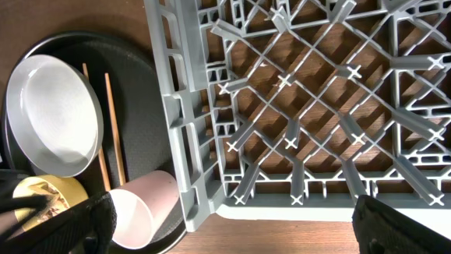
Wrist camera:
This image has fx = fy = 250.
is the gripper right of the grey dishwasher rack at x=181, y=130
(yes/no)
yes
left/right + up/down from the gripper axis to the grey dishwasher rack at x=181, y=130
left 5.1 cm, down 4.5 cm
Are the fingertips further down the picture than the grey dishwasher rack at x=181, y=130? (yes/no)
yes
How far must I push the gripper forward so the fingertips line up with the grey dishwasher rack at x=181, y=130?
about 14.4 cm
